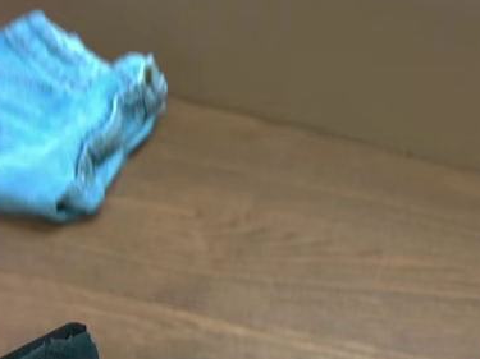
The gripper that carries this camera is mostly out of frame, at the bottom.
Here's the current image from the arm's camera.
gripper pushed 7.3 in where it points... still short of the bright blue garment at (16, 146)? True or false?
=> True
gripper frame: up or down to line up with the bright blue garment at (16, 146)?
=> Down
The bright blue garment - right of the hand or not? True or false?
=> False
